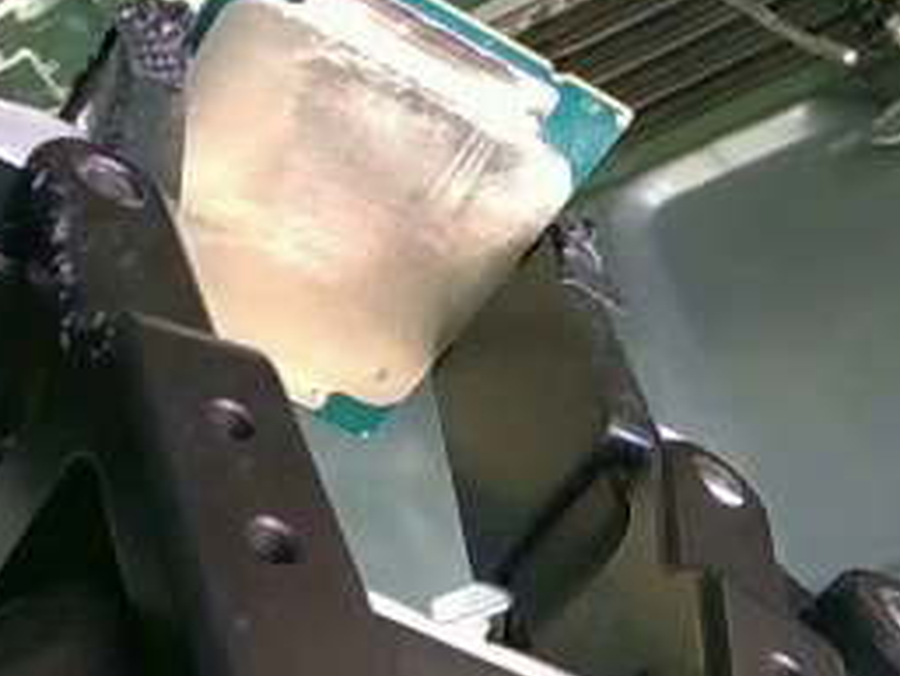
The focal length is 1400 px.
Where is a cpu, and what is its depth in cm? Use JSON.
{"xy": [372, 162], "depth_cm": 14.4}
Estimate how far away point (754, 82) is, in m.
0.310
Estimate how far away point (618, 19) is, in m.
0.302
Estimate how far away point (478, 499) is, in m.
0.138
